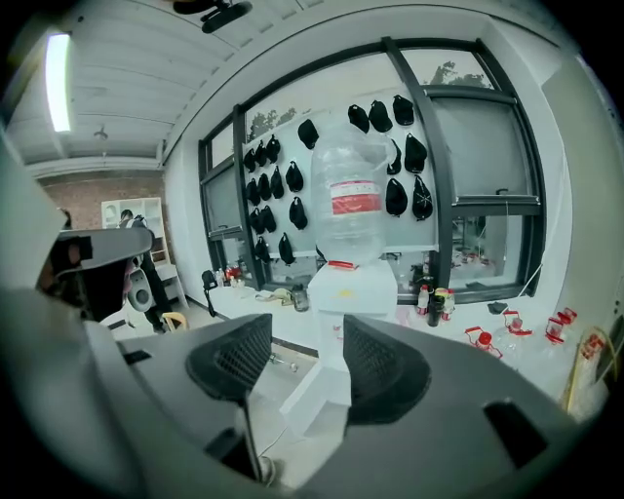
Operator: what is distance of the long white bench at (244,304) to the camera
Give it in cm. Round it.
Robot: 131 cm or so.
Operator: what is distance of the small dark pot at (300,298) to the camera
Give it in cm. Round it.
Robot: 108 cm or so.
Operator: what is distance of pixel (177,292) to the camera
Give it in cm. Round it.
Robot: 197 cm or so.
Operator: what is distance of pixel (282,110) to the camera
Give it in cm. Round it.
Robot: 112 cm or so.
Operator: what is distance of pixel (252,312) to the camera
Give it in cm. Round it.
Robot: 125 cm or so.
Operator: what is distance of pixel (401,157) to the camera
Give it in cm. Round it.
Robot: 81 cm or so.
